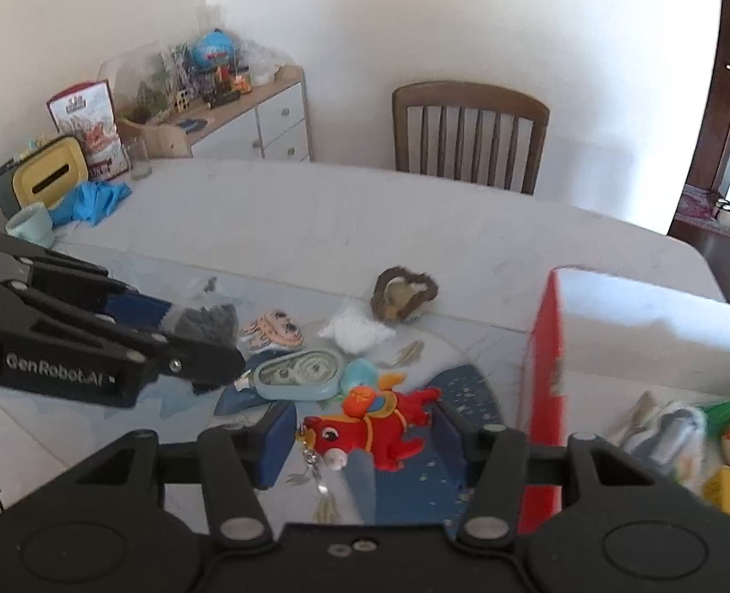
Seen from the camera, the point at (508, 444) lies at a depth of 86mm.
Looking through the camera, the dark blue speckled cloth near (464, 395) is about 342mm away.
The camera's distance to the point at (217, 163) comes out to 754mm.
